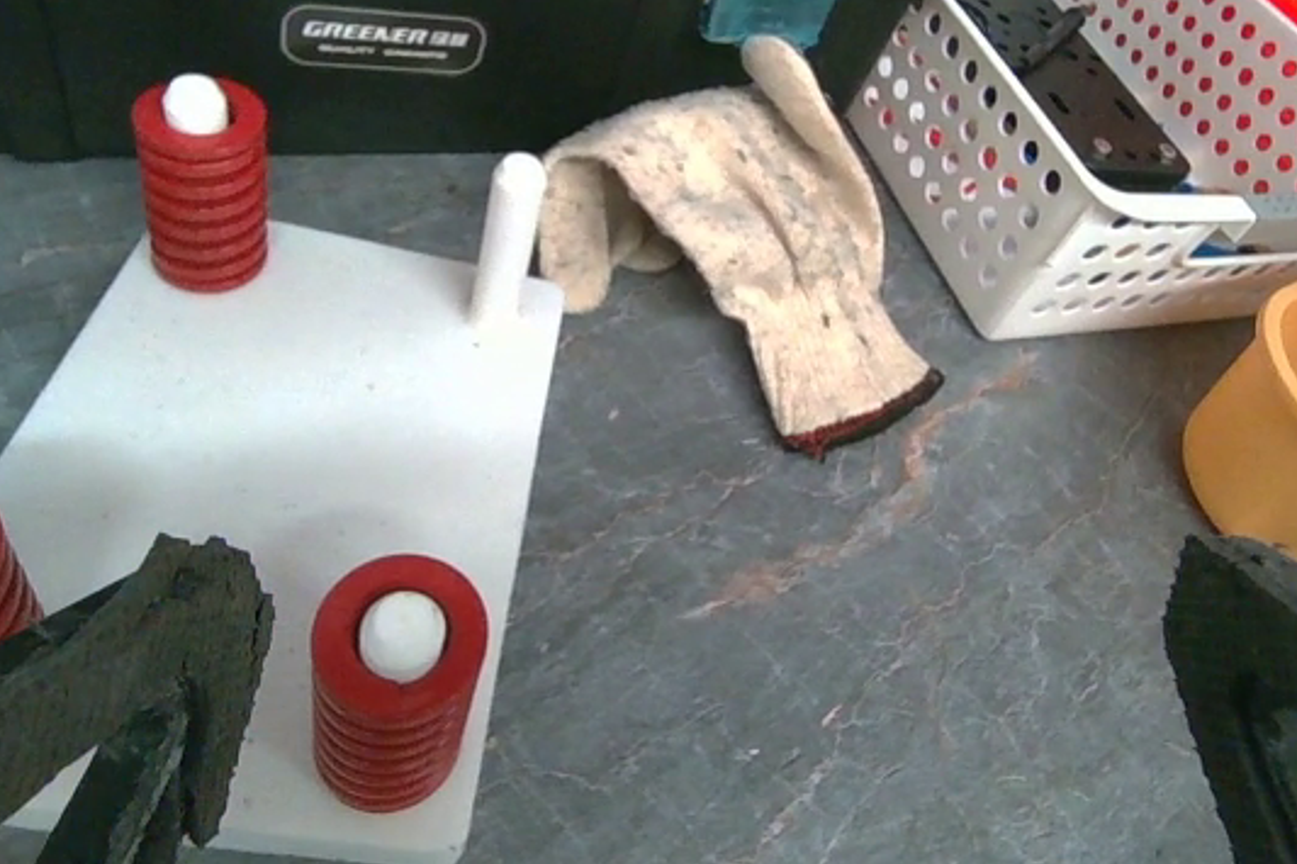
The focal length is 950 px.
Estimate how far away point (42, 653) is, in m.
0.072
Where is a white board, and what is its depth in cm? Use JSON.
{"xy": [319, 417], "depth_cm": 24.7}
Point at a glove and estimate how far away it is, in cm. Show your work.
Location: (736, 178)
Edges: (641, 104), (826, 447)
Apparent size = √((826 - 641)² + (447 - 104)²) = 390 px
Physical size ≈ 12.2 cm
Depth = focal length · physical size / apparent size = 950 · 12.2 / 390 = 29.7 cm
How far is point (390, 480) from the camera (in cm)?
24.0
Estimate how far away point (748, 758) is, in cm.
23.1
